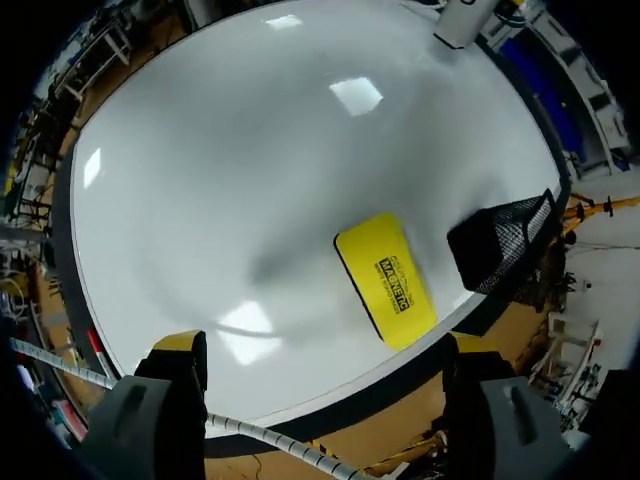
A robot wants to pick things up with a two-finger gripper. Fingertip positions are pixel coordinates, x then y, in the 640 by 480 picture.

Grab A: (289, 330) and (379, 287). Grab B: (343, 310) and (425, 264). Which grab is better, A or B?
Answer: B

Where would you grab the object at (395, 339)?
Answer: [[348, 304], [417, 262]]

